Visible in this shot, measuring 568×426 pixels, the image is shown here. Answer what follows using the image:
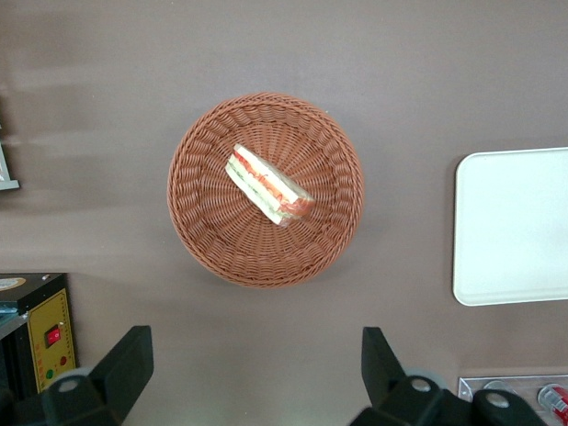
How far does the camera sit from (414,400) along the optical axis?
9.6 centimetres

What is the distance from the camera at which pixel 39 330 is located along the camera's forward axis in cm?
52.9

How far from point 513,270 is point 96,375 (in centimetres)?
68.2

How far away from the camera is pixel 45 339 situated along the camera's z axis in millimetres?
540

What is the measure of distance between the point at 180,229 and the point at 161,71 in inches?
9.77

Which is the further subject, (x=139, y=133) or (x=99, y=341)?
(x=99, y=341)

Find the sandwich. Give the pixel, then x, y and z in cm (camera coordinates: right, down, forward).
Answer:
[266, 185], at (-2.3, -3.7, 48.3)

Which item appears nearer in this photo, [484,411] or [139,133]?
[484,411]

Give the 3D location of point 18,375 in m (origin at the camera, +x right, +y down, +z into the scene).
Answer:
(-0.368, 0.225, 0.493)

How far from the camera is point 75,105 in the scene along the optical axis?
1.839 ft

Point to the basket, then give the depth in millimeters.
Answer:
(206, 222), 583 millimeters

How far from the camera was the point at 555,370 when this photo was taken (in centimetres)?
64.9

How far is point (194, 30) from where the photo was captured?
1.787ft

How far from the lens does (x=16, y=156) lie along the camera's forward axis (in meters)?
0.572

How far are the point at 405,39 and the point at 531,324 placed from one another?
0.544 meters

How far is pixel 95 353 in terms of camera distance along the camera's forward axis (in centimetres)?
63.2

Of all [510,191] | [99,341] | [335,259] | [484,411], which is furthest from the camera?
[99,341]

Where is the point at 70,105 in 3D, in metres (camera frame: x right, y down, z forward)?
(-0.335, -0.169, 0.560)

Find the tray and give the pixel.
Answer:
(518, 227)

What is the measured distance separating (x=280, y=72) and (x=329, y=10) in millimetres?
116
